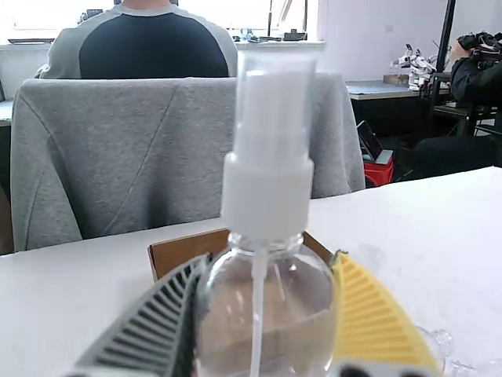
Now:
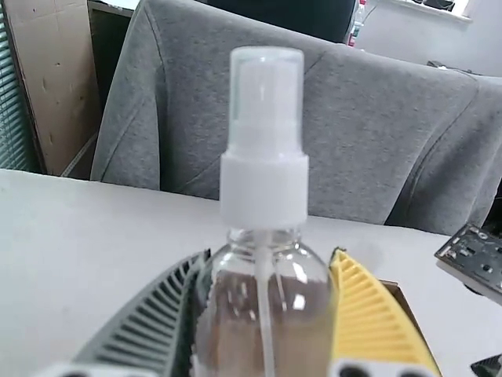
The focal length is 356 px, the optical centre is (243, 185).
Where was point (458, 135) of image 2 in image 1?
[306, 116]
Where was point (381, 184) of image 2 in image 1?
hidden
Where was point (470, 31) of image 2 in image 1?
[327, 50]
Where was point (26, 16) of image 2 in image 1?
out of view
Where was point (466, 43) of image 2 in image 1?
[329, 61]
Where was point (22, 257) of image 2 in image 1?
out of view
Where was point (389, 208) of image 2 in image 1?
hidden
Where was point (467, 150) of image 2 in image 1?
[317, 125]
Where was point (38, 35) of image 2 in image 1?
out of view
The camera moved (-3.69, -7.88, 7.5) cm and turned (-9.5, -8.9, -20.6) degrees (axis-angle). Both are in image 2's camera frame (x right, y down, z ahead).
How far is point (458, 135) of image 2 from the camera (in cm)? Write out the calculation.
Match in image 1: (306, 116)
Lens distortion: small
Without the rotation = (306, 116) rotated by (9.5, 8.9, 20.6) degrees = (402, 89)
Disparity in x = 402 - 458 = -56 px
Pixels from centre = 402 - 243 = 159 px
Depth = (focal length * move right - pixels from centre * move ahead) / disparity = (356 * (-3.69) - 159 * 7.5) / (-56) = (-1313.64 - 1192.5) / (-56) = -2506.14 / (-56) = 44.8 cm
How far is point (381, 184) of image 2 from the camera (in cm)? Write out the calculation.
Match in image 1: hidden, so can't triangulate
Depth: about 46.1 cm
